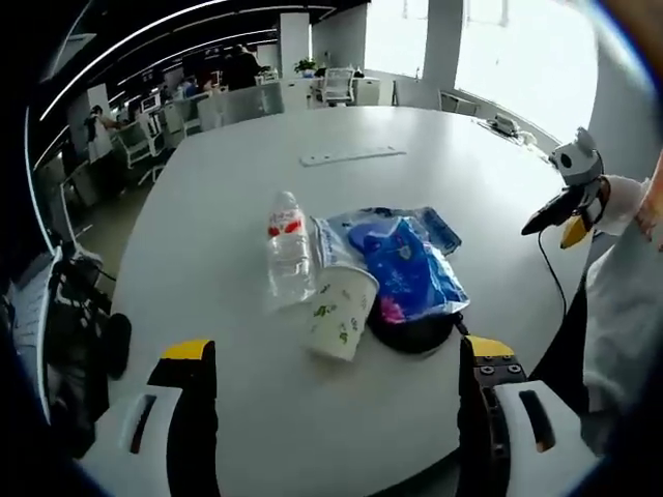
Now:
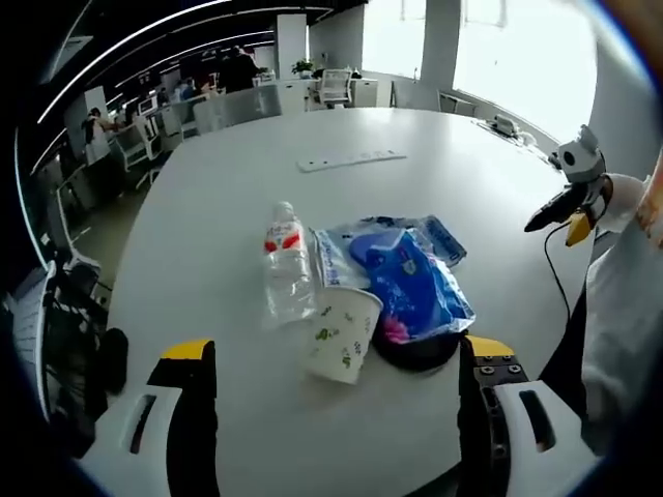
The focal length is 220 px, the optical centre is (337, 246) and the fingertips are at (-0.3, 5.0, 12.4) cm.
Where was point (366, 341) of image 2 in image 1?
[362, 317]
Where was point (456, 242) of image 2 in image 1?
[451, 231]
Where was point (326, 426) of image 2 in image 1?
[324, 404]
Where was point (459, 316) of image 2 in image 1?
[453, 299]
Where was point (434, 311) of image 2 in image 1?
[428, 293]
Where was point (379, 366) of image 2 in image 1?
[376, 345]
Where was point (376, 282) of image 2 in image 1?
[373, 267]
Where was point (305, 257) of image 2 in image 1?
[306, 241]
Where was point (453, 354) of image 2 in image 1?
[448, 340]
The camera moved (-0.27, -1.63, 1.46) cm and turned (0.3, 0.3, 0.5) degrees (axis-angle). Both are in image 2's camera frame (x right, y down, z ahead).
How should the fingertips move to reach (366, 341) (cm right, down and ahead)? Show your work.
In image 1: (362, 317)
Lens distortion: too large to triangulate
Estimated depth ≈ 17.9 cm
Right of the camera ≈ 2.5 cm
Down from the camera ≈ 8.4 cm
From the fingertips = (right, down, depth) − fingertips = (2.5, 8.4, 17.9) − (-0.3, 5.0, 12.4) = (2.8, 3.4, 5.5) cm
Between the fingers? no
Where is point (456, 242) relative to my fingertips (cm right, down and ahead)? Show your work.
In image 1: (451, 231)
Lens distortion: too large to triangulate
Estimated depth ≈ 29.0 cm
Right of the camera ≈ 17.5 cm
Down from the camera ≈ -0.5 cm
From the fingertips = (right, down, depth) − fingertips = (17.5, -0.5, 29.0) − (-0.3, 5.0, 12.4) = (17.8, -5.5, 16.6) cm
Between the fingers? no
